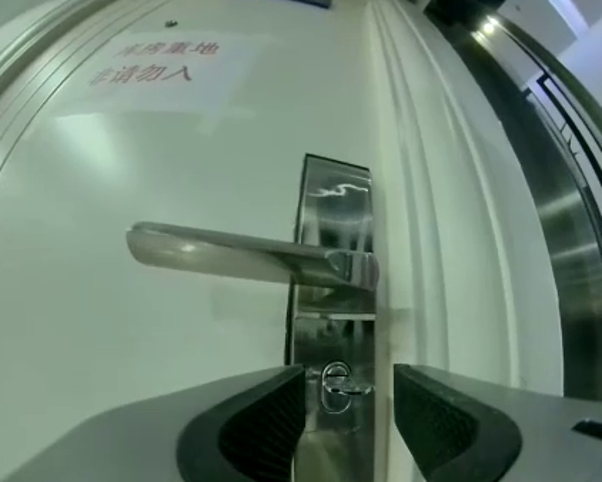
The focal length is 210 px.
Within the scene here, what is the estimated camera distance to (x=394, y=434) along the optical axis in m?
0.115

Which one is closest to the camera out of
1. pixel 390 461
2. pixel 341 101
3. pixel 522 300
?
pixel 390 461

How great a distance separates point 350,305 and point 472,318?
9.9 cm

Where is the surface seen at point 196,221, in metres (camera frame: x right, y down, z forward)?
(-0.085, -0.016, 0.173)

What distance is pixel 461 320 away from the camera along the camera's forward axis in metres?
0.126

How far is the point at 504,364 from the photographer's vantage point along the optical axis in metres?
0.104

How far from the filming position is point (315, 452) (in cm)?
11.2

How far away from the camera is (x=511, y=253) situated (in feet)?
0.573

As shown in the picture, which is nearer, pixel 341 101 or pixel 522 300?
pixel 522 300

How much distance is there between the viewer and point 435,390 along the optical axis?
5.3 cm

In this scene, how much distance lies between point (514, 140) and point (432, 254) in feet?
1.297

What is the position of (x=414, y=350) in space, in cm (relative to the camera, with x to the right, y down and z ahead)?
(8.2, 8.1, 13.2)

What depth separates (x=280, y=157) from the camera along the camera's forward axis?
20.9 cm

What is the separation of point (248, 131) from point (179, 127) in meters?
0.074

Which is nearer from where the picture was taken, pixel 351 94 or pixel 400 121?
pixel 400 121

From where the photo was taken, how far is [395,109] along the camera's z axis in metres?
0.227

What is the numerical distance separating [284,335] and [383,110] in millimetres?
288

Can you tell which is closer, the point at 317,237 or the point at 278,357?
the point at 278,357

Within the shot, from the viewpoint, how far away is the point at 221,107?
225 mm

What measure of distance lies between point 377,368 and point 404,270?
0.083 metres

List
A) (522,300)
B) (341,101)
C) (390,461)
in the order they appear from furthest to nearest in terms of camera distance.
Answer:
(341,101), (522,300), (390,461)

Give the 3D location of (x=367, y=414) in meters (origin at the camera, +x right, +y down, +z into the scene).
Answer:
(0.044, 0.129, 0.124)

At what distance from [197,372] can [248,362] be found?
37mm
